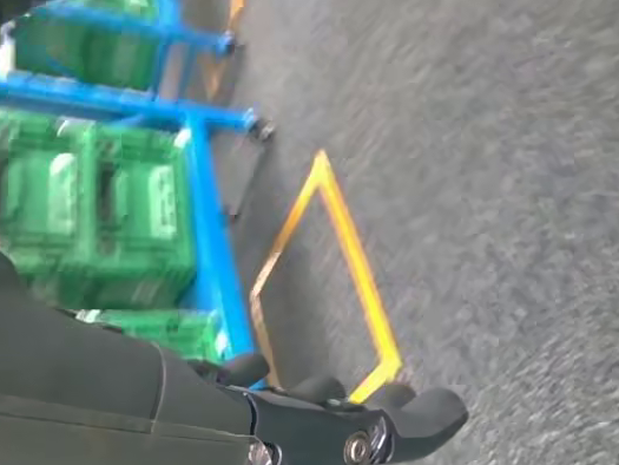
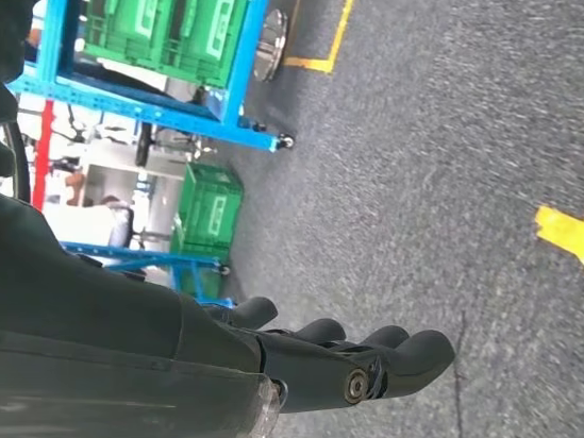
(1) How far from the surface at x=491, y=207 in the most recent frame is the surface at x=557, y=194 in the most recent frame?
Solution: Best guess: 4.9 cm.
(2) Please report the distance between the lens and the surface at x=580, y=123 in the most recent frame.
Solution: I'd say 24.1 cm.
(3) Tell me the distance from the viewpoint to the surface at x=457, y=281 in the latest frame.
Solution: 31.2 cm.
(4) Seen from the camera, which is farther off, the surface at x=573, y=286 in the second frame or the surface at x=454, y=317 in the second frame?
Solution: The surface at x=454, y=317 in the second frame is the more distant one.
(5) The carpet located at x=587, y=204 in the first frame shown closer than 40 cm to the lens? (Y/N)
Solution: Y
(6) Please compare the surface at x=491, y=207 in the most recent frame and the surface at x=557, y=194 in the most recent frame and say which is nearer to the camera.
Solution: The surface at x=557, y=194 in the most recent frame is closest.
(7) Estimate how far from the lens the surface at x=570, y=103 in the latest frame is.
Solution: 24.7 cm from the camera.
